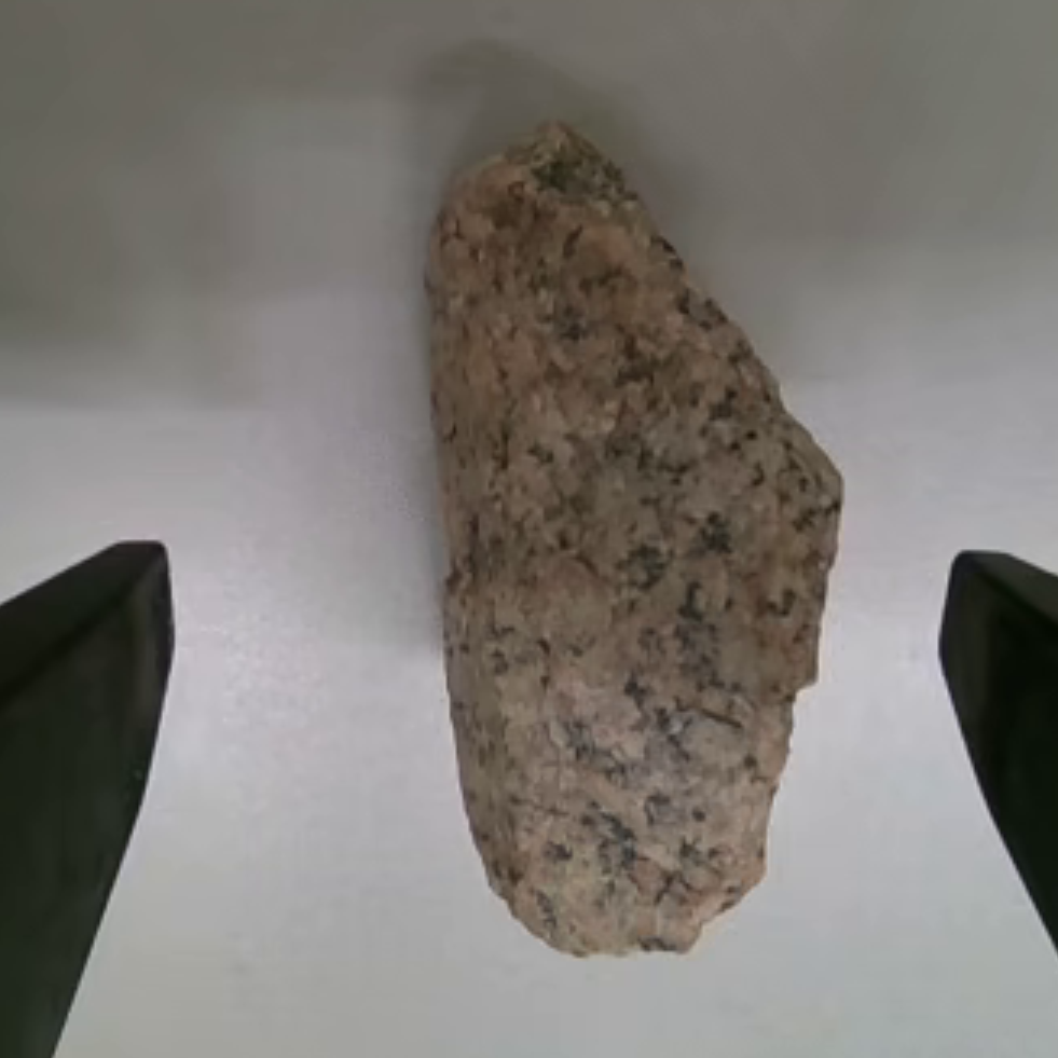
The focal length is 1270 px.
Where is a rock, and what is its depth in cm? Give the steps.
Location: (626, 548)
Endpoints: (618, 166), (664, 951)
Size in the image = √((664 - 618)² + (951 - 166)²) = 786 px
Physical size ≈ 7.0 cm
Depth = focal length · physical size / size in the image = 1270 · 7.0 / 786 = 11.3 cm
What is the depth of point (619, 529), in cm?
10.8
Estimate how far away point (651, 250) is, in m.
0.11
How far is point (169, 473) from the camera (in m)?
0.14
